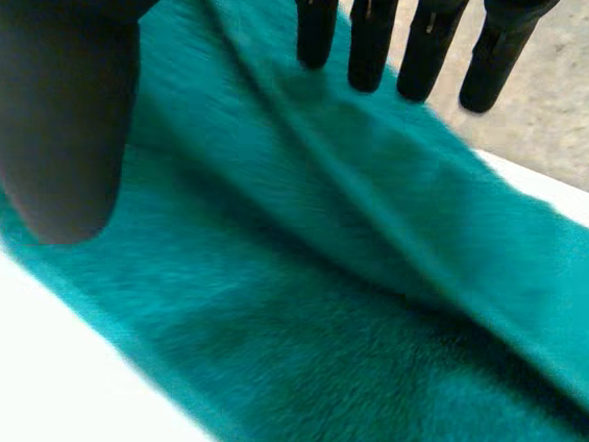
direct distance the point at column 524, row 154–the point at column 566, row 28 (millimetres): 160
the point at column 524, row 154 z distance from camera (millimetres): 549
farther of the point at column 500, row 131 and the point at column 566, row 28: point at column 500, row 131
